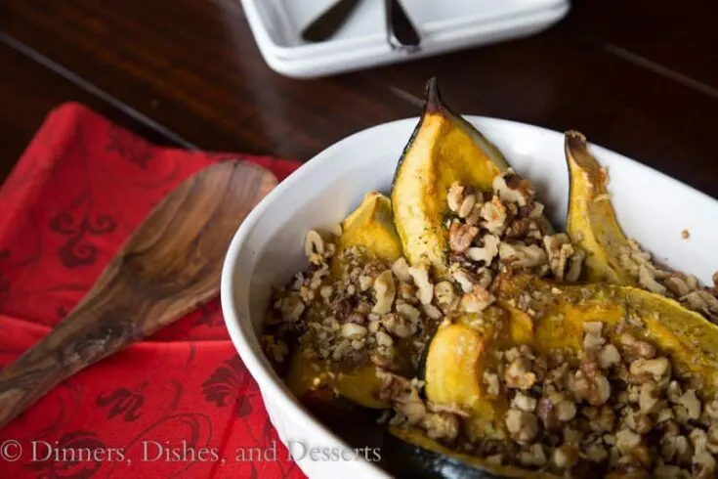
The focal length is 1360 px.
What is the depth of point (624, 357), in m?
0.554
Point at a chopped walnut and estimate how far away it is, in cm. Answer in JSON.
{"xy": [522, 255], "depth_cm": 57.4}
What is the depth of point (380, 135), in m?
0.618
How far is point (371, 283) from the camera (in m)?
0.582
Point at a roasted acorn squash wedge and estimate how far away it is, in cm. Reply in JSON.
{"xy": [359, 377], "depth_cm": 55.9}
